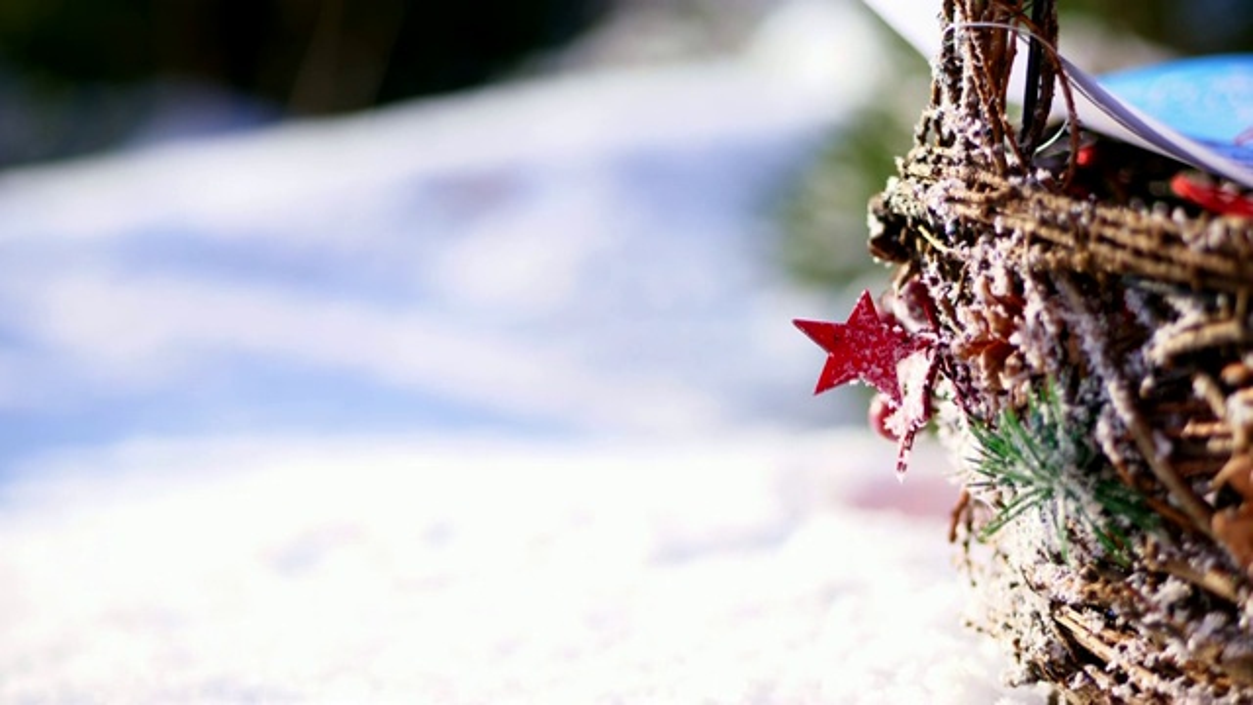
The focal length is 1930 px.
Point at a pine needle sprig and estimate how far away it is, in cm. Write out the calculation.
Position in the image: (1056, 478)
Opposite edges: (972, 423), (1130, 541)
Span in pixels = sqrt((1130 - 972)^2 + (541 - 423)^2) = 197 px
True span: about 5.2 cm
Depth = focal length * true span / span in pixels = 1930 * 5.2 / 197 = 50.9 cm
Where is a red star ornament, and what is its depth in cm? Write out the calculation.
Position in the image: (862, 349)
Opposite edges: (793, 322), (925, 347)
Span in pixels = sqrt((925 - 793)^2 + (347 - 322)^2) = 134 px
True span: about 4.0 cm
Depth = focal length * true span / span in pixels = 1930 * 4.0 / 134 = 57.6 cm
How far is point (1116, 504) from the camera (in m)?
0.501
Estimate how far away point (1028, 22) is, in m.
0.525
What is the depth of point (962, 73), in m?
0.547
